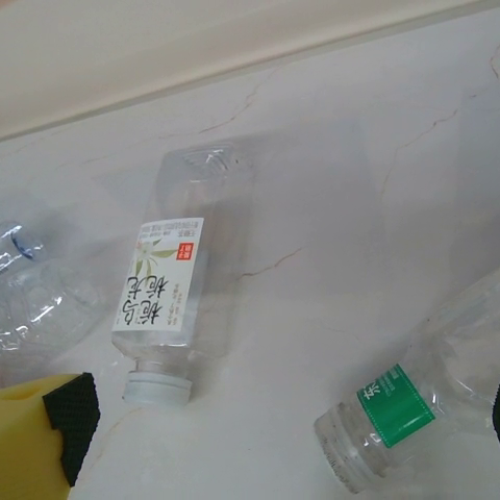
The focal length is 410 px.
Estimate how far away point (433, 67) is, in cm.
34.7
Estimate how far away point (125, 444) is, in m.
0.28
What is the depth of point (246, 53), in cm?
43.7
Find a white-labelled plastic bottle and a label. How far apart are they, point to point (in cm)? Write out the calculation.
White-labelled plastic bottle: pixel (195, 221), depth ~ 28.4 cm
Label: pixel (394, 406), depth ~ 19.4 cm
Difference across the image ~ 14.9 cm
Depth difference = 28.4 - 19.4 = 9.0 cm
Distance = sqrt(difference across the image**2 + depth difference**2) = sqrt(14.9**2 + 9.0**2) = 17.4 cm
